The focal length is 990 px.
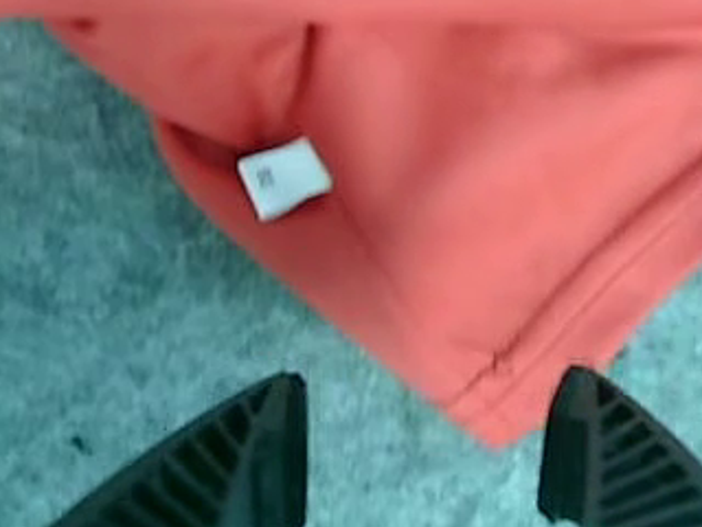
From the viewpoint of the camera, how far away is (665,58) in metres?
0.20

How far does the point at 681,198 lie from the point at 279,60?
0.08 m

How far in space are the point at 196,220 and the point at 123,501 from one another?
4.48 inches

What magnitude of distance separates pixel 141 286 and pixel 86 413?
0.03 meters

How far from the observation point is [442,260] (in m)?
0.19

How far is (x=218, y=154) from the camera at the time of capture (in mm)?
202

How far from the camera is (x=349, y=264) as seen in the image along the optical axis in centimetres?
20.1

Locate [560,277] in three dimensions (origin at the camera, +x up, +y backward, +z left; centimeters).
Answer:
(-0.3, -19.3, -4.1)

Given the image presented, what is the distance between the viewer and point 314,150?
0.19 meters

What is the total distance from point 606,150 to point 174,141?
0.287 ft

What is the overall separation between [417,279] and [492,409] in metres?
0.03

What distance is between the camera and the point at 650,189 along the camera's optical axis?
197 mm

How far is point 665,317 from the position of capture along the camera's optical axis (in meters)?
0.21

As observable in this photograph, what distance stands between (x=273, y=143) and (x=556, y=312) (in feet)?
0.21

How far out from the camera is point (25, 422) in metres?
0.20

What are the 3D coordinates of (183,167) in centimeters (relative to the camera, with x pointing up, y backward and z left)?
(2.0, -20.8, 3.5)

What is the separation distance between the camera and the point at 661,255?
0.20 m

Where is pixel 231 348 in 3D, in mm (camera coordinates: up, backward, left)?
(-17, -207, 24)
